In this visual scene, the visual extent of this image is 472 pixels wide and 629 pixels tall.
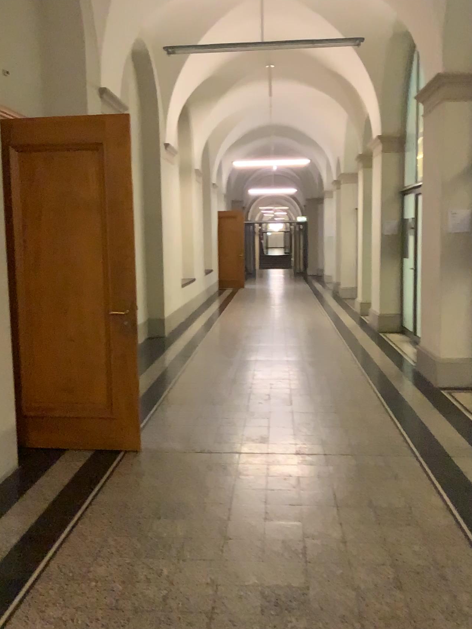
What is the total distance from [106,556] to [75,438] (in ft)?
5.22

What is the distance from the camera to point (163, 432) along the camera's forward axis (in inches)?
186

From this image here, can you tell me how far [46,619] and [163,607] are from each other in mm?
462

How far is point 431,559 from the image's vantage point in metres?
2.88

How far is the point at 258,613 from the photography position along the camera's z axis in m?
2.48

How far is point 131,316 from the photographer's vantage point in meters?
4.27

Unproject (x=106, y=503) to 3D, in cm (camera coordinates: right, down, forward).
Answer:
(-74, 108, 348)

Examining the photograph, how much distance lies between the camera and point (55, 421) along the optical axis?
14.4ft

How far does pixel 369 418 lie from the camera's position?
4898 millimetres

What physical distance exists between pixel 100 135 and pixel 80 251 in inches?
31.9

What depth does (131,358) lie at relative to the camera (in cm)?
427

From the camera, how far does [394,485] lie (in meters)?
3.69

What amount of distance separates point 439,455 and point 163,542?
2099 mm

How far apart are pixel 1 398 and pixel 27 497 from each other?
64cm

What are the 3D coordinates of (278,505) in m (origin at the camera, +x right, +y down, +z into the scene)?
(0.24, 1.07, 3.43)

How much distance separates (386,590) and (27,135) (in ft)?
11.7

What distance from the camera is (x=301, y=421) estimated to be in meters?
4.89

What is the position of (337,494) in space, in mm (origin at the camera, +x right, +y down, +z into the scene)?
(596, 1052, 3567)
